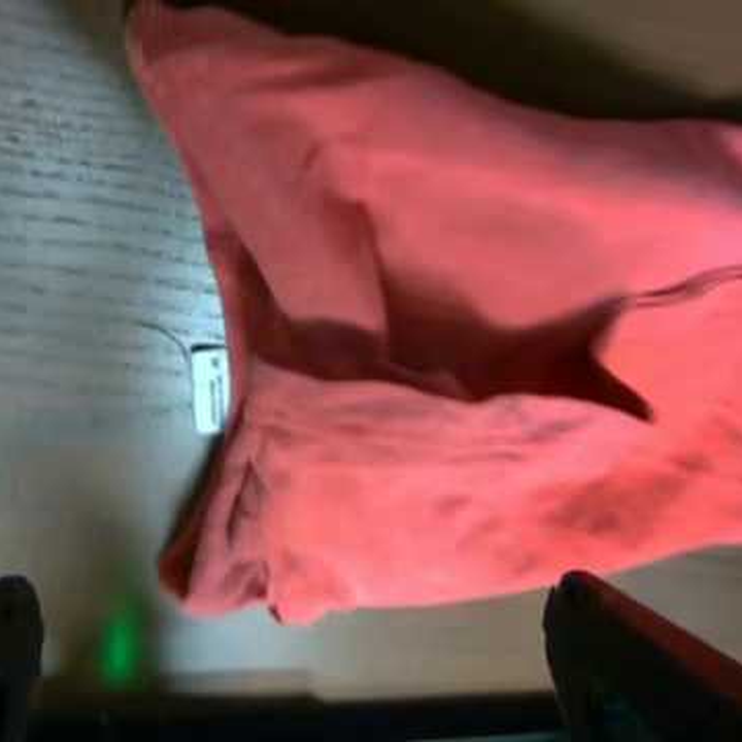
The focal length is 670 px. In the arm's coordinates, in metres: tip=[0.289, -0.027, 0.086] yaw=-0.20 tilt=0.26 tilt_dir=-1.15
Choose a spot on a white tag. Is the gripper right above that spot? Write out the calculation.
White tag: at (211, 367)
Spot straight below the gripper: (239, 303)
Error right in the image ~ -0.008 m
Error up in the image ~ -0.033 m
Image right, in the arm's axes = (cos(yaw), sin(yaw)) = (cos(-0.20), sin(-0.20)) = (0.980, -0.199)
Image up, in the arm's axes = (-sin(yaw), cos(yaw)) = (0.199, 0.980)
Move = error right * image right + error up * image up = -0.008 * (0.980, -0.199) + (-0.033) * (0.199, 0.980) = (-0.014, -0.031) m
Goal = tip + move = (0.289, -0.027) + (-0.014, -0.031) = (0.275, -0.058) m
Length of the move = sqrt((-0.014)**2 + (-0.031)**2) = 0.034 m
Lined up (within 0.02 m)? 0.034 >= 0.02, so no
